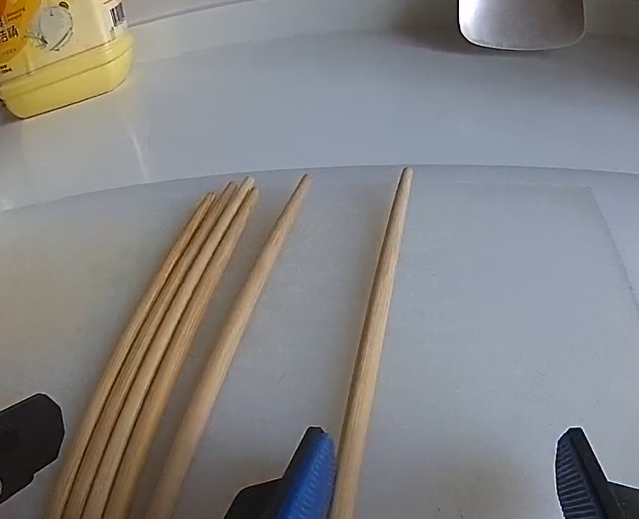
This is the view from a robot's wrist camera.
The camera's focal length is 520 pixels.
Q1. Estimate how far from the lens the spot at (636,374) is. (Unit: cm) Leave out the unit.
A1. 13.3

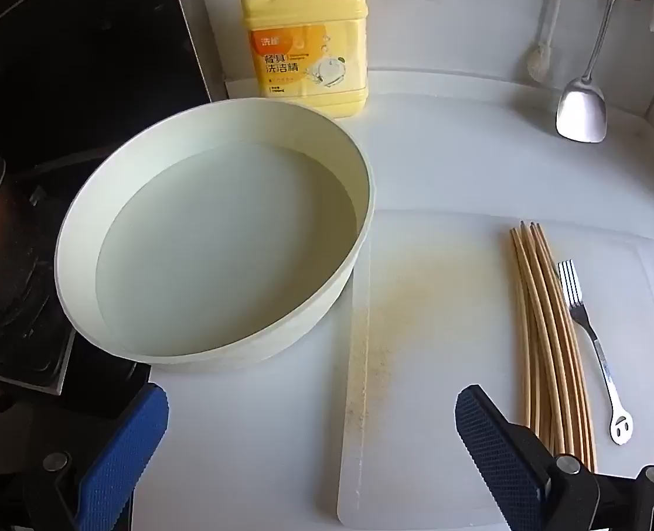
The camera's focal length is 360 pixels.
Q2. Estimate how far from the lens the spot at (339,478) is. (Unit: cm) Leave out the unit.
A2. 22.0

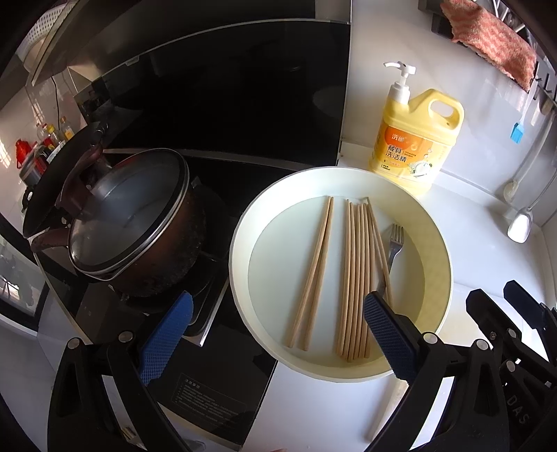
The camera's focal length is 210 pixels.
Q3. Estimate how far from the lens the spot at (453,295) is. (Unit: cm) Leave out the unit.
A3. 24.9

